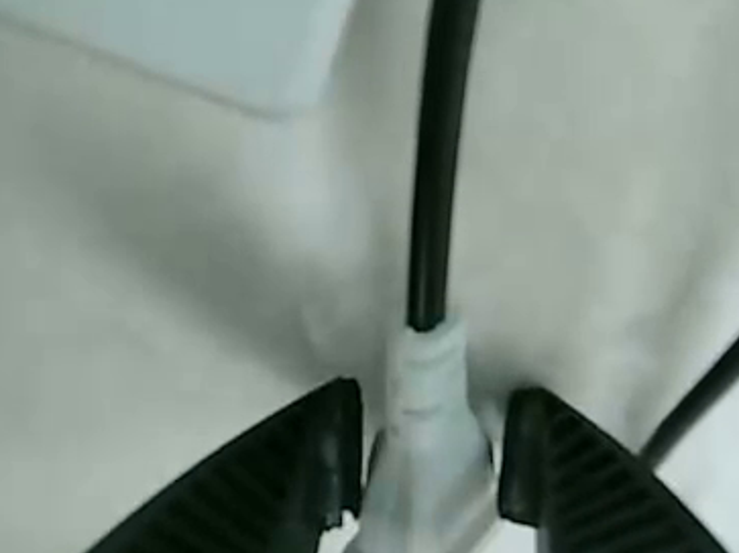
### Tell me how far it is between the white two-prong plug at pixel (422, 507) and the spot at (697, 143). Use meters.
0.057 meters.

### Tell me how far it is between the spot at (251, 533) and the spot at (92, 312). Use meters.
0.038 meters.

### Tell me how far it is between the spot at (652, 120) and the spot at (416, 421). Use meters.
0.046 meters.

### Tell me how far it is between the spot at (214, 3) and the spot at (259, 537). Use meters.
0.057 meters.

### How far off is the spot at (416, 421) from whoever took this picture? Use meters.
0.114 meters.

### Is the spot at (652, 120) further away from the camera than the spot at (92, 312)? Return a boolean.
False

